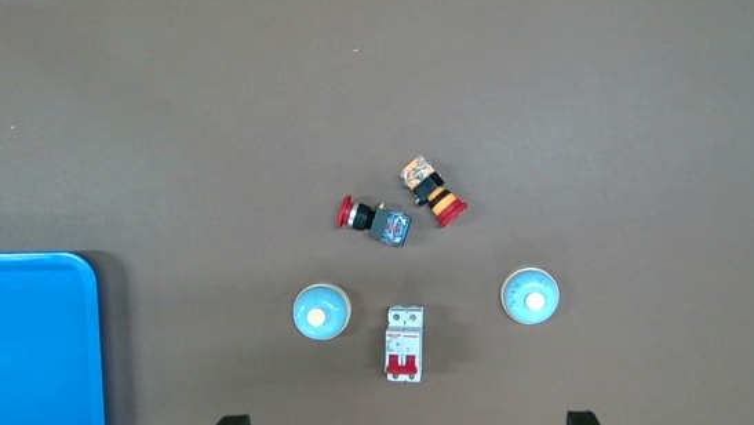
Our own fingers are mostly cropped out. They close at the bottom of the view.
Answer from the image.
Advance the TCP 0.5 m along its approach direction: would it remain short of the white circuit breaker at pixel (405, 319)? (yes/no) No.
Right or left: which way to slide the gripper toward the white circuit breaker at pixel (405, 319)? left
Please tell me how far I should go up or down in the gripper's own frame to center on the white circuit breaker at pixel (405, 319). Down 0.083 m.
